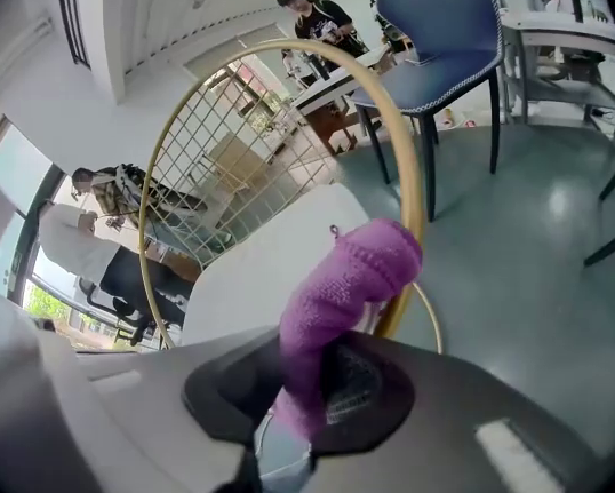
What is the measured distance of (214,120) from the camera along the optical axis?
87.21 inches

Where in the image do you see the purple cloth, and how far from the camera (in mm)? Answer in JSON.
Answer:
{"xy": [351, 283], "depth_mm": 71}

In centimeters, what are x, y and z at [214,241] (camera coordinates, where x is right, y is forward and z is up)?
(-93.2, 161.1, 4.5)

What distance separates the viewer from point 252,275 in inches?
11.30

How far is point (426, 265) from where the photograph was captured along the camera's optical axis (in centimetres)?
49.3

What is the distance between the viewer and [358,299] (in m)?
0.072

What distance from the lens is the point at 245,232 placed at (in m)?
1.524

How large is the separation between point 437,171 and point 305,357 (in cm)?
86.0

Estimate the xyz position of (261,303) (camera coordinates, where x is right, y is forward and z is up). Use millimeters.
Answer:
(-67, 242, -84)

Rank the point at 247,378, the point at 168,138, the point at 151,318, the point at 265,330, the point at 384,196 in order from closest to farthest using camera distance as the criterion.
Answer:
the point at 247,378 < the point at 265,330 < the point at 384,196 < the point at 151,318 < the point at 168,138

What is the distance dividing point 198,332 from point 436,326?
578 millimetres

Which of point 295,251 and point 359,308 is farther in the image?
point 295,251

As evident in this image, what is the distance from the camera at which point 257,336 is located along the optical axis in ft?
0.253

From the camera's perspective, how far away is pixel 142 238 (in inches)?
12.51

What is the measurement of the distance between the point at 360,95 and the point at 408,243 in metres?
0.619

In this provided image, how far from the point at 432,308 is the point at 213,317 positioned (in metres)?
0.557

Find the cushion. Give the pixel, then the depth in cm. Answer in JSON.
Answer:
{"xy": [258, 269], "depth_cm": 28.1}

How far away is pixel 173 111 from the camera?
0.786ft

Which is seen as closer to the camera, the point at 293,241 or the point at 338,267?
the point at 338,267
